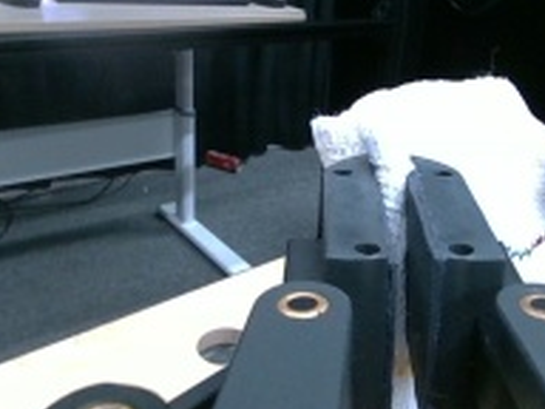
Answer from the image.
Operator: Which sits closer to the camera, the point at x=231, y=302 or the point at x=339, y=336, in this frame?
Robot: point at x=339, y=336
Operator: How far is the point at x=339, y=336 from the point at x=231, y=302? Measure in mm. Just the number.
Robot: 547
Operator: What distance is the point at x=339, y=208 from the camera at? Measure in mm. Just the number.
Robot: 92
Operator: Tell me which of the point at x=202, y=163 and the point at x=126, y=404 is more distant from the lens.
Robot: point at x=202, y=163
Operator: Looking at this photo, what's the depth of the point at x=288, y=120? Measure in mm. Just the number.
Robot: 2643
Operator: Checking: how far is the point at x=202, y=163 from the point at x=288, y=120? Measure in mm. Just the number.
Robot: 432
